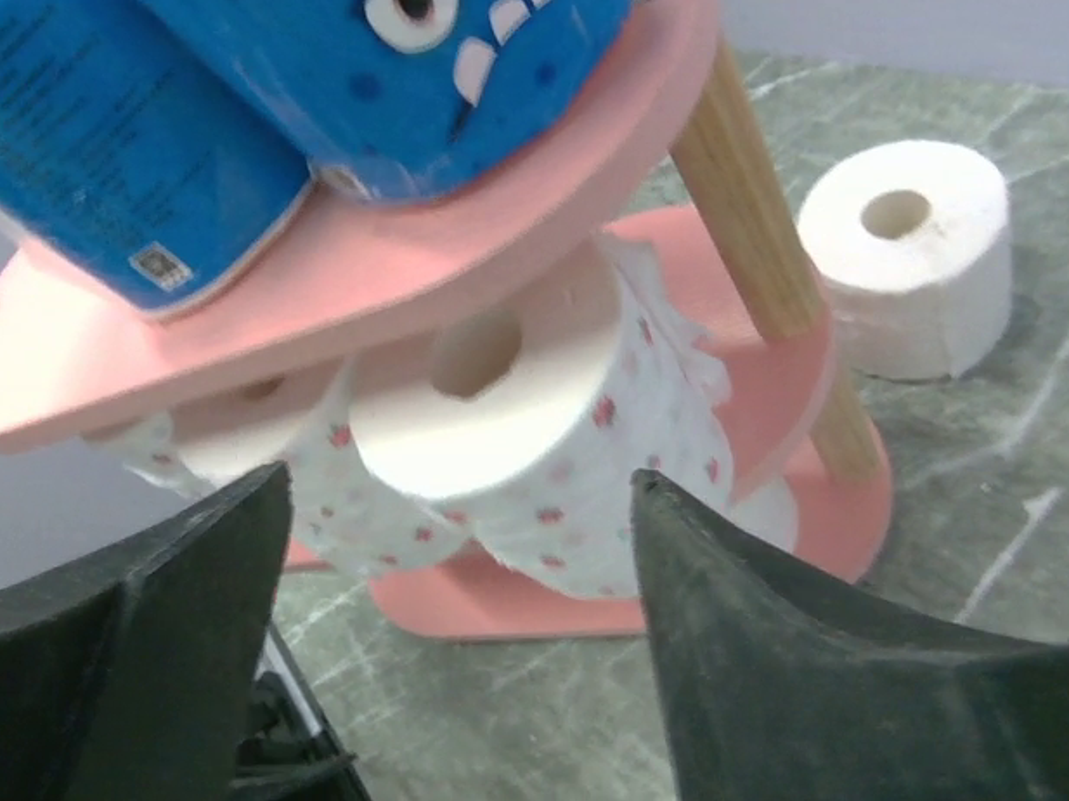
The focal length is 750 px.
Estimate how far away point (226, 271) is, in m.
0.26
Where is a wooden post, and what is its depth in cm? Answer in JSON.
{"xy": [718, 153], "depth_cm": 24.9}
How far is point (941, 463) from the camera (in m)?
0.45
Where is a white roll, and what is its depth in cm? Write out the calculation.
Position in the image: (901, 217)
Endpoints: (899, 143), (911, 378)
Size in pixels = √((911 - 899)² + (378 - 143)²) = 235 px
True size ≈ 14.5 cm
Depth = focal length × true size / size in pixels = 750 × 14.5 / 235 = 46.3 cm
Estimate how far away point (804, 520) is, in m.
0.44
